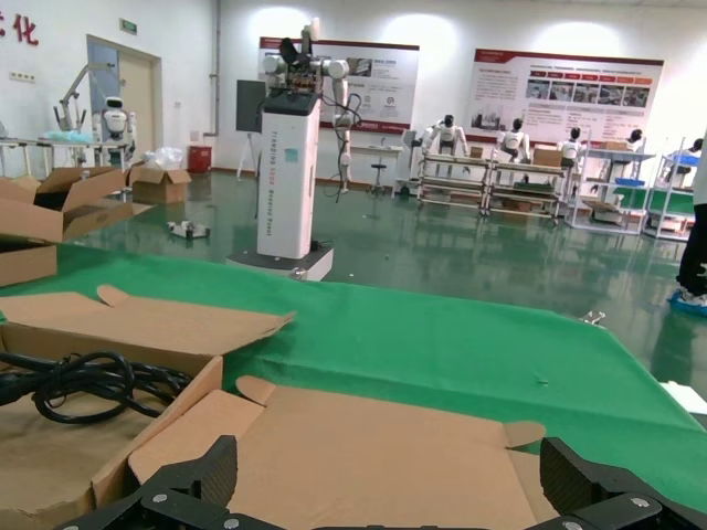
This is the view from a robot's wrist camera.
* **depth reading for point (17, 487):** 0.3m
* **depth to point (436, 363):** 0.6m
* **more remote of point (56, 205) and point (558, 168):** point (558, 168)
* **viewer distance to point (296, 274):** 2.4m
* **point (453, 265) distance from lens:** 3.9m
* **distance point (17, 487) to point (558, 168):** 6.8m
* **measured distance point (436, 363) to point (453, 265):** 3.4m
